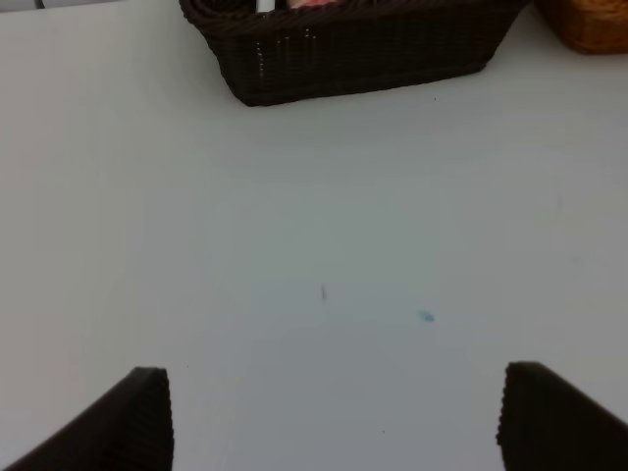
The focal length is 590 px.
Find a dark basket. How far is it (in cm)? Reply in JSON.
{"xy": [349, 46], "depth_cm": 48.7}
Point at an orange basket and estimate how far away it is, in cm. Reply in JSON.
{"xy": [592, 26], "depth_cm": 53.7}
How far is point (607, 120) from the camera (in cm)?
54.1
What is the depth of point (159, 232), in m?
0.454
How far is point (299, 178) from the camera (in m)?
0.492
